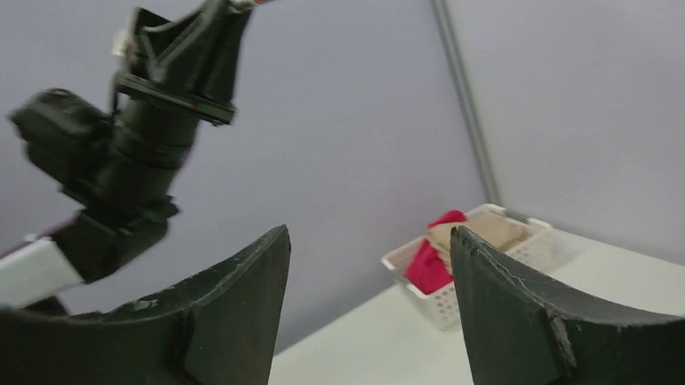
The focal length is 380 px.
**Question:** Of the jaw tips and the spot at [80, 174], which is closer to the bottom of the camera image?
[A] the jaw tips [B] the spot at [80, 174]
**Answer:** [A] the jaw tips

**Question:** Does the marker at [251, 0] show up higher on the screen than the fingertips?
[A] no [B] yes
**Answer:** [B] yes

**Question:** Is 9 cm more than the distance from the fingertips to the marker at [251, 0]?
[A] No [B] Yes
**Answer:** [A] No

